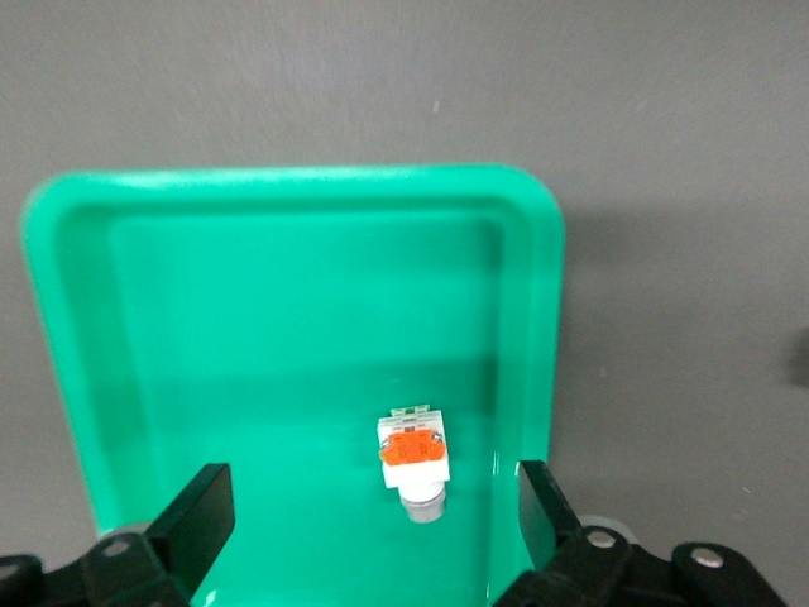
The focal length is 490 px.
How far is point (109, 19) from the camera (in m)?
0.232
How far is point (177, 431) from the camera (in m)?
0.299
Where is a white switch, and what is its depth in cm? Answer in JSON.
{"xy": [415, 458], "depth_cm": 27.0}
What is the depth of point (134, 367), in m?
0.286
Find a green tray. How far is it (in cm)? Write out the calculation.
Pixel: (71, 329)
Opposite edges: (58, 385), (553, 385)
Size in the image = 553 - 58 = 495 px
Actual size ≈ 26.3 cm
Distance = focal length × actual size / size in the image = 490 × 26.3 / 495 = 26.0 cm
